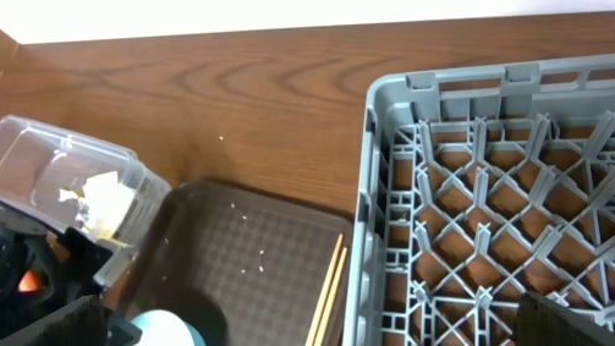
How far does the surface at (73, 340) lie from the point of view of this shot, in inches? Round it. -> 3 inches.
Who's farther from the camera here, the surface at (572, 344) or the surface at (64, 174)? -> The surface at (64, 174) is further away.
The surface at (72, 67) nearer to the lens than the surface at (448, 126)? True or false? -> false
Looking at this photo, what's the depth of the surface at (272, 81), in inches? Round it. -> I'd estimate 24 inches.
